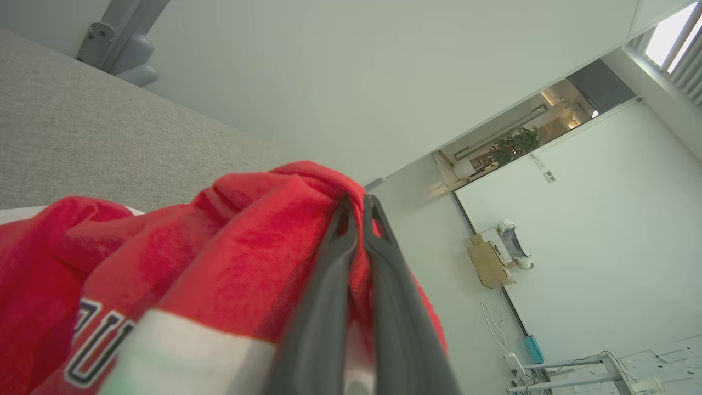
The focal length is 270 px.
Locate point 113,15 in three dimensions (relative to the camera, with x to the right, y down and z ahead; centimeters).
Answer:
(-40.7, -29.7, 43.6)

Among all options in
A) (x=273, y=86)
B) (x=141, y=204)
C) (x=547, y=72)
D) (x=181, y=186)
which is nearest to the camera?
(x=141, y=204)

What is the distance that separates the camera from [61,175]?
0.19 meters

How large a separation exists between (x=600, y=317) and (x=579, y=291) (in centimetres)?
31.3

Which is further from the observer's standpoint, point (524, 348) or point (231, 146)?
point (524, 348)

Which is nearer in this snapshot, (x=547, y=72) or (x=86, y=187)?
(x=86, y=187)

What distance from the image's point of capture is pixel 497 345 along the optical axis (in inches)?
92.83

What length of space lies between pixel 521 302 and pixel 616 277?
102.6 cm

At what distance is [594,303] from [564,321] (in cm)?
37.9

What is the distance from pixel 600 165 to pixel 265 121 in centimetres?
409.4

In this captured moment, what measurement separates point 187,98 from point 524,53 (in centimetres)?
96.4

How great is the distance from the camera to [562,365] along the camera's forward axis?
8.778ft

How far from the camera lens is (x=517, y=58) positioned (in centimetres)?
82.2

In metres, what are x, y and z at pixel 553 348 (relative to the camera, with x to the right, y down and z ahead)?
(2.338, 1.846, 2.966)

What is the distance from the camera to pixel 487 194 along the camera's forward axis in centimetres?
386.1

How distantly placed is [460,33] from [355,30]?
0.965 feet

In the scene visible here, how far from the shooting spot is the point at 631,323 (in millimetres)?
2646

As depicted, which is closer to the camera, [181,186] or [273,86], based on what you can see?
[181,186]

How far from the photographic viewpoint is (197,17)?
49.2cm

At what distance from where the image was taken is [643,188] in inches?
112.66

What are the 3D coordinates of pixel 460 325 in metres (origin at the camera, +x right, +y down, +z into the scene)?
(0.814, 1.007, 1.949)

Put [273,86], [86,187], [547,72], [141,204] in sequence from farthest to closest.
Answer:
[547,72]
[273,86]
[141,204]
[86,187]

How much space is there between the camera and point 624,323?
2.68 meters
